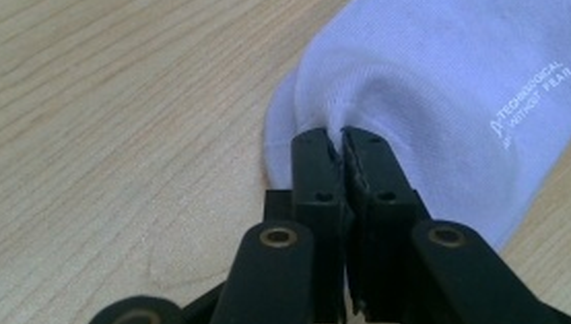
[INFO] nearest pick (the surface at (271,122), the surface at (301,149)): surface at (301,149)
[INFO] the surface at (157,190) range from camera (cm): 12.8
[INFO] the surface at (89,162) camera distance (cm): 12.8
[INFO] range to the surface at (514,258) (cm): 13.6
[INFO] the surface at (194,221) distance to camera (cm): 12.7
[INFO] range to the surface at (91,58) (cm): 13.7
